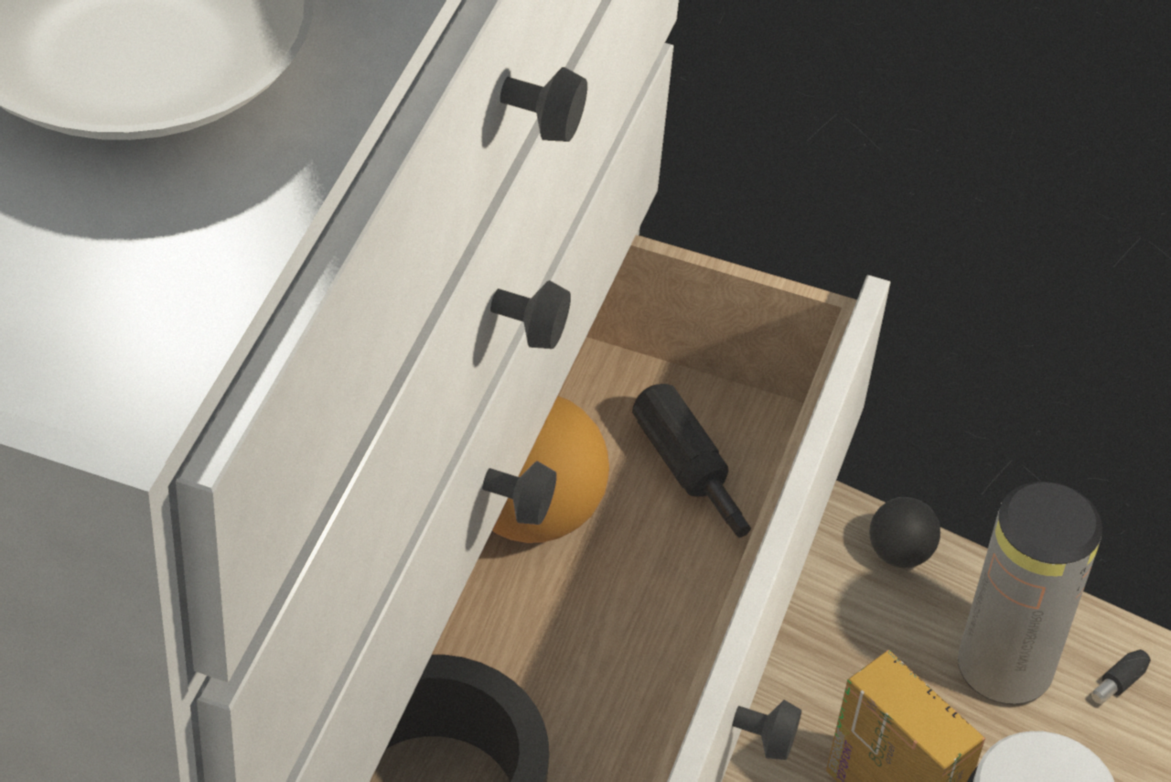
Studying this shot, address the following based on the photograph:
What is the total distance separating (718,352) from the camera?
136.4cm

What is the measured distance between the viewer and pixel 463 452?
1.062m

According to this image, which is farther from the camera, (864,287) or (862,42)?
(862,42)

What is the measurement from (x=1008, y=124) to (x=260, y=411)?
221.9 cm

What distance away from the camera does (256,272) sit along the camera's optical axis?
79.4 centimetres

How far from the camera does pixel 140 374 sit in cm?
76.4

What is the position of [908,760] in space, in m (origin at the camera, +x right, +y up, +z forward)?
(0.162, -0.185, 1.295)

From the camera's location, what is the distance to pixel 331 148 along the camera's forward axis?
0.832m

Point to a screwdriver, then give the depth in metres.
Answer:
(687, 450), 1.309 metres

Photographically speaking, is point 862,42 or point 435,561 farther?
point 862,42

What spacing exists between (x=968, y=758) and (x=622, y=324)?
290mm

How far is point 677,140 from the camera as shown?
2.850 metres

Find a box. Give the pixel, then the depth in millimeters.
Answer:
[899,730], 1288 millimeters

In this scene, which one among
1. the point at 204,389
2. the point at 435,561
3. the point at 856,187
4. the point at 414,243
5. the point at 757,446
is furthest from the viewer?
the point at 856,187

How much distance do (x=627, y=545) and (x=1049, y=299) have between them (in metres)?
1.509

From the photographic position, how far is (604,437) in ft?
4.414

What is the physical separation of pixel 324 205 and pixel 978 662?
2.208 feet

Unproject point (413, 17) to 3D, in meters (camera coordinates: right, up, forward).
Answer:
(-0.058, 0.126, 0.875)

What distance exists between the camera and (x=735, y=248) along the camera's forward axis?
2.747 meters
